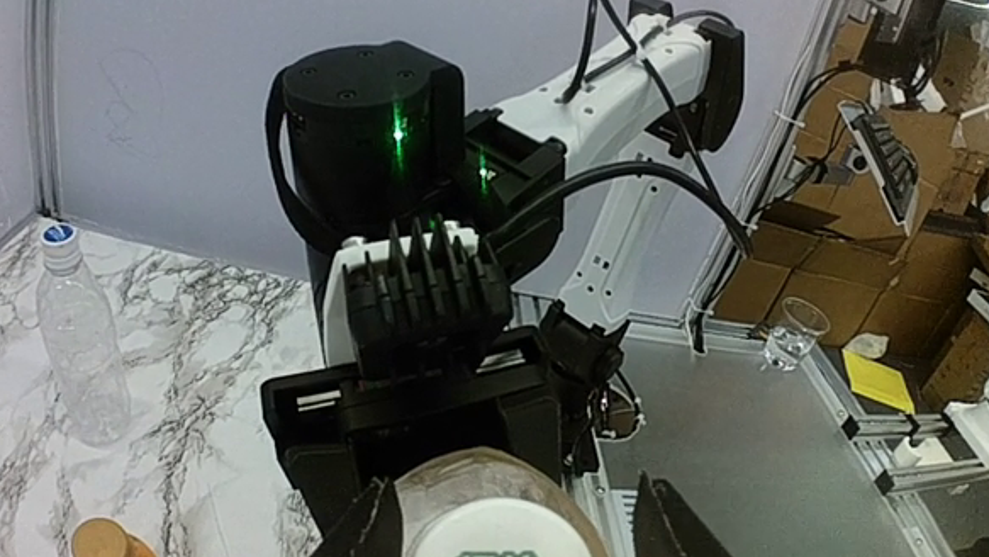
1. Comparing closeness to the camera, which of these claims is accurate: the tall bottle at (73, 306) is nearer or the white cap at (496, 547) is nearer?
The white cap is nearer.
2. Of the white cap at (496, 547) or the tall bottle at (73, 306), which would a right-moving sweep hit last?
The white cap.
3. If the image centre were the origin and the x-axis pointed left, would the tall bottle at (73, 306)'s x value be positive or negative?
Positive.
